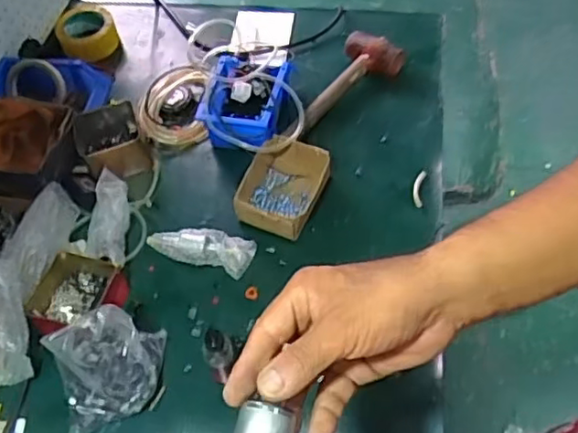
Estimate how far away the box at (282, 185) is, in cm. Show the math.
Endpoints: (301, 142), (260, 230)
Actual size ≈ 14.1 cm
Size in pixels = √((301 - 260)² + (230 - 142)²) = 97 px
Focal length ≈ 610 px
Distance = focal length × actual size / size in pixels = 610 × 14.1 / 97 = 88.7 cm
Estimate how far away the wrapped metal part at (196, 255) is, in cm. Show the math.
Endpoints: (149, 235), (250, 265)
Actual size ≈ 14.7 cm
Size in pixels = √((250 - 149)² + (265 - 235)²) = 105 px
Distance = focal length × actual size / size in pixels = 610 × 14.7 / 105 = 85.4 cm
